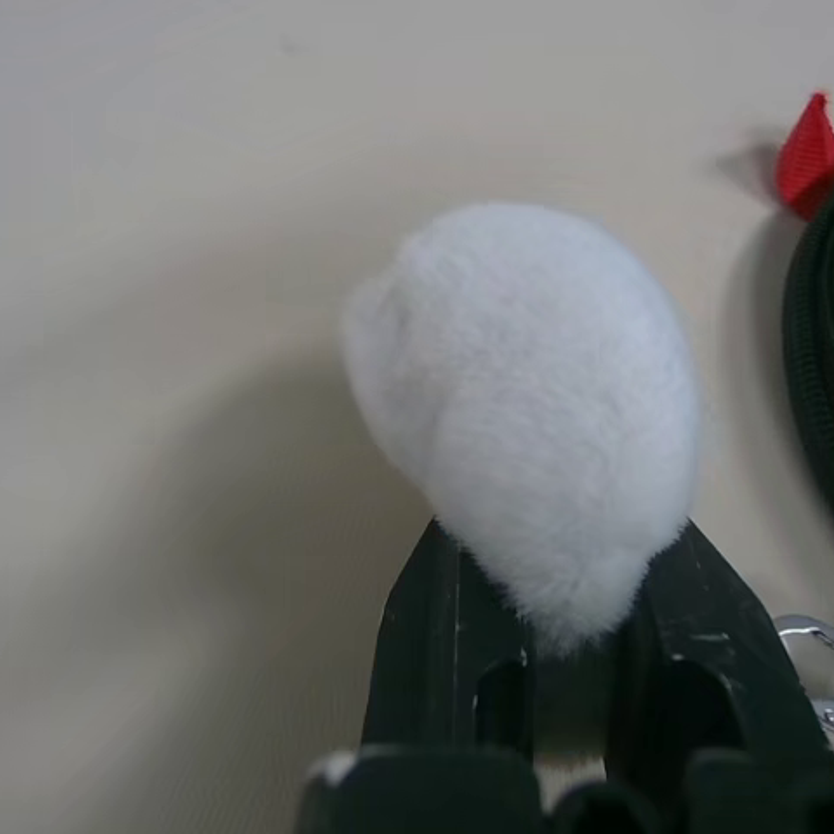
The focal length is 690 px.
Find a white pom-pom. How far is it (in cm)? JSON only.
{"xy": [520, 364], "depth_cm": 6.6}
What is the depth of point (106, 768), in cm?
8.8
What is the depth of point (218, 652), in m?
0.093
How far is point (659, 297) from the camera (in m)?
0.076
